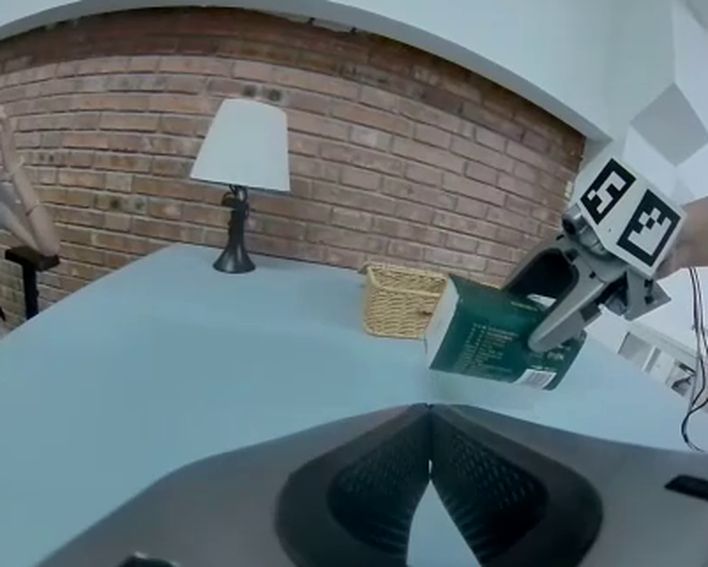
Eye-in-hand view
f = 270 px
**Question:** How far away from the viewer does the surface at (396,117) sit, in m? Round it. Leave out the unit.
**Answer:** 0.68

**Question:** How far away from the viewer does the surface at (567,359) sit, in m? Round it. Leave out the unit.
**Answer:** 0.21

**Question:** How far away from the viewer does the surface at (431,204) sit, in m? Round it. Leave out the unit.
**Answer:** 0.76

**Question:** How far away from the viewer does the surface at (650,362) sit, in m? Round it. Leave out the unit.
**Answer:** 0.90

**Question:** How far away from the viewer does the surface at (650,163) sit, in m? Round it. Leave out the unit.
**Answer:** 0.52

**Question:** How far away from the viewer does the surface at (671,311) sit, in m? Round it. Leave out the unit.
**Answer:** 0.68

